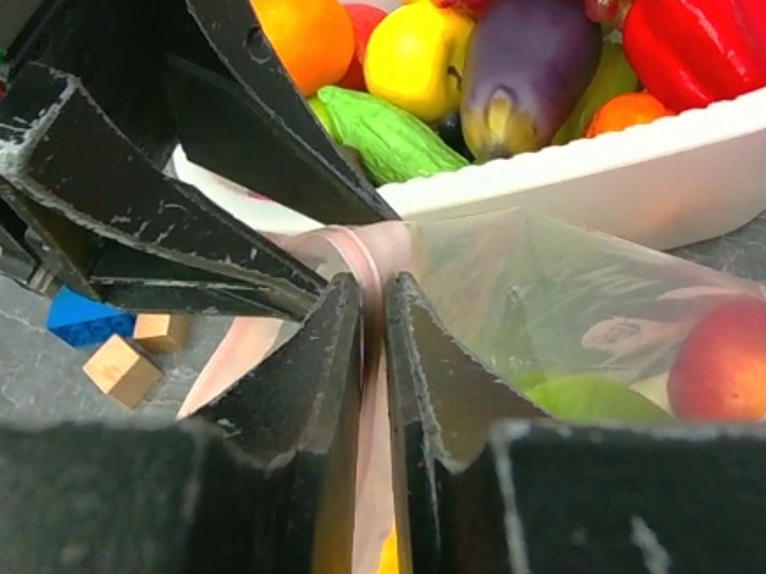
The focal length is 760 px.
Nudging the red pepper at (712, 30) sideways with fingers on its right side in the camera's view: toward the gripper or away from the gripper?
toward the gripper
If you cut out the eggplant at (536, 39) and the red pepper at (712, 30) and pasted them in a row keeping their left-to-right order, which would be leftmost, the eggplant or the red pepper at (712, 30)?
the eggplant
For the eggplant to come early in a sideways sweep across the picture, which side should the sweep start on, left or right?
right
Were the photo reflected across its vertical midline, where would the white basket at (666, 181) end up, right or left?
left
Facing the lens head-on, would the white basket at (666, 181) be off to your right or left?
left
